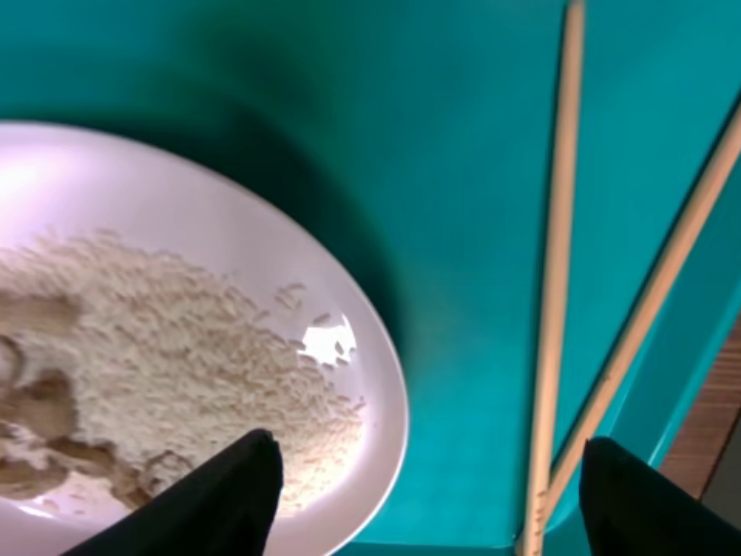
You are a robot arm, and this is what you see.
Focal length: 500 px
### Across the image, toward the plate at 34,179, which way does the teal tray at 366,107 need to go? Left or right?
Left.

### Which vertical direction in the frame moves the gripper toward the teal tray at 366,107?
Up.

